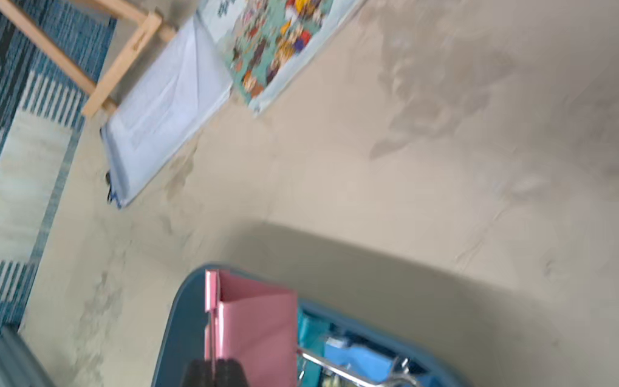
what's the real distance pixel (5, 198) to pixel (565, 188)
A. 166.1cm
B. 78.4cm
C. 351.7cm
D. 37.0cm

B. 78.4cm

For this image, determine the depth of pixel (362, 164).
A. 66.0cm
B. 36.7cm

B. 36.7cm

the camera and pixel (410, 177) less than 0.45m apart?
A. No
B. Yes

B. Yes

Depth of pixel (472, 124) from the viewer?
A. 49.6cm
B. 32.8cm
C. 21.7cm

B. 32.8cm

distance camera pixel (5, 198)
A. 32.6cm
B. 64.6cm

B. 64.6cm

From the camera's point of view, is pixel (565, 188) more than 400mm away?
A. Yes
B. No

B. No

